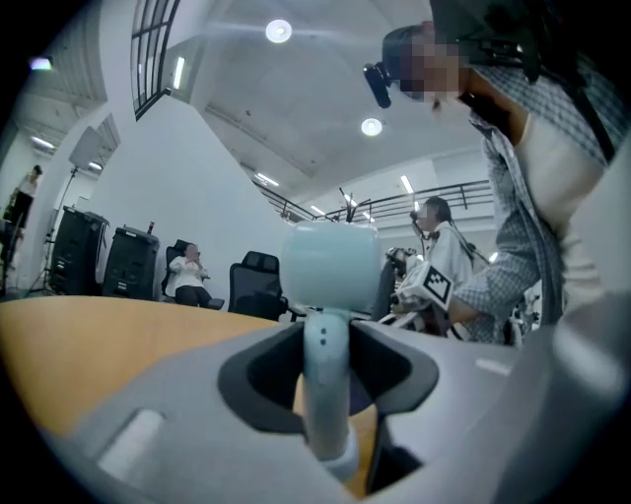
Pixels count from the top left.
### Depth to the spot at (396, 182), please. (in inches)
199.3 inches

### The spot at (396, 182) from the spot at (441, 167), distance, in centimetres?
231.0 centimetres

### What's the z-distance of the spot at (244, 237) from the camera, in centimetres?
253.9 centimetres

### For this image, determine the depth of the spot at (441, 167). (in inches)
110.9 inches

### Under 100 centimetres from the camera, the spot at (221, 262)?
no

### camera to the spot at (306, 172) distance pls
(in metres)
5.969 metres

